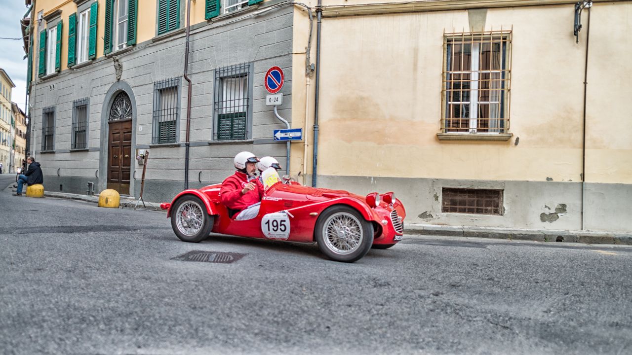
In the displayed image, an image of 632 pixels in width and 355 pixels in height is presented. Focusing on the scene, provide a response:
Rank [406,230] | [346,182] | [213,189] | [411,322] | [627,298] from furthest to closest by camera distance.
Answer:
1. [346,182]
2. [406,230]
3. [213,189]
4. [627,298]
5. [411,322]

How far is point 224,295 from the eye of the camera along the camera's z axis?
3.05 meters

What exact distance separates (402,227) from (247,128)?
669cm

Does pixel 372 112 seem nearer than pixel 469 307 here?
No

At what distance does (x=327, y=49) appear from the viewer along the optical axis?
984 cm

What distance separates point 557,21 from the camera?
870 cm

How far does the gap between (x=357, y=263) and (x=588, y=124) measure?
22.3ft

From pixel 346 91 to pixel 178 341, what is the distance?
8.08 metres

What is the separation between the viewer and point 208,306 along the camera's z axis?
2807 millimetres

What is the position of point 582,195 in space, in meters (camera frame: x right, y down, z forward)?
(5.43, 0.37, 8.45)

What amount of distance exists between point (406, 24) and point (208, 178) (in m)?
6.36

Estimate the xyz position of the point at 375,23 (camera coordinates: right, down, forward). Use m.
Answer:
(1.38, -3.53, 9.52)

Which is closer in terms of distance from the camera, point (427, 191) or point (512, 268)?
point (512, 268)

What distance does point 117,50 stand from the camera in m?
14.4

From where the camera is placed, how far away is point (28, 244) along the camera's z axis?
4680 millimetres

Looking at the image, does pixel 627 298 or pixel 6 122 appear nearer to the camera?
pixel 627 298

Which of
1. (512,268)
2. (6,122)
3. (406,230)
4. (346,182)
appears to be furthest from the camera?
(6,122)

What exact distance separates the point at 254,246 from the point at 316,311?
2.66 m

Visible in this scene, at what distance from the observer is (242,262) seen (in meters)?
4.27

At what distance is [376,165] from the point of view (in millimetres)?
9391

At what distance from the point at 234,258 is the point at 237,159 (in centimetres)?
157

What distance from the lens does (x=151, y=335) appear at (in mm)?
2316

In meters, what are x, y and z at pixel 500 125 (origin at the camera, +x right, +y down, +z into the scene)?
(4.01, -1.13, 9.03)
